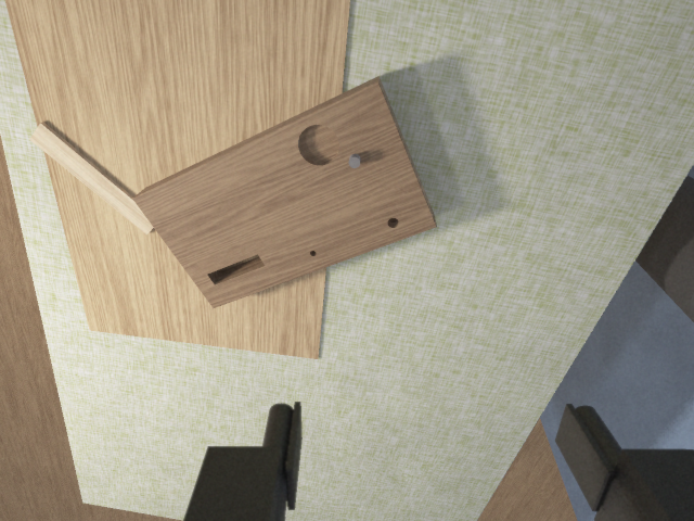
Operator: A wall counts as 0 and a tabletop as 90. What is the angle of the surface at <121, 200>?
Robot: 89 deg
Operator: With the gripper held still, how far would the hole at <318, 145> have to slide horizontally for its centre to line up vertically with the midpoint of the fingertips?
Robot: 63 mm
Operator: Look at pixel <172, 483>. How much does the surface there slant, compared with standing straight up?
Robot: 90 deg
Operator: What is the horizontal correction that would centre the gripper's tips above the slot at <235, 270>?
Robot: 154 mm
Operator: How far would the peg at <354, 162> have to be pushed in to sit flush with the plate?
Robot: 7 mm
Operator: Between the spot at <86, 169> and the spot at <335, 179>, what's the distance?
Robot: 196 mm
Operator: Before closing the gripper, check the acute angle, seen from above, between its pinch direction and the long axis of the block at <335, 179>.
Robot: 26 deg
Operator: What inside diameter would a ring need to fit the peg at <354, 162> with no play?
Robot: 8 mm
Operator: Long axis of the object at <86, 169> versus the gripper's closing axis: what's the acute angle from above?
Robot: 46 deg
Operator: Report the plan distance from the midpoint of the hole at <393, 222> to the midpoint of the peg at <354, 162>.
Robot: 55 mm
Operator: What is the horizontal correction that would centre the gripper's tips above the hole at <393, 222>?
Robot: 36 mm
